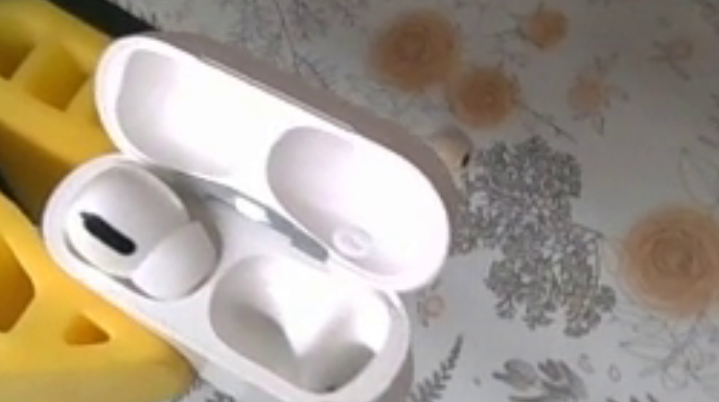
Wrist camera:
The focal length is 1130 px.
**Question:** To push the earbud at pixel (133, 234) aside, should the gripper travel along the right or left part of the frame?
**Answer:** left

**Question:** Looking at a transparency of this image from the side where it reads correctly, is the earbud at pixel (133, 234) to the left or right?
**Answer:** left

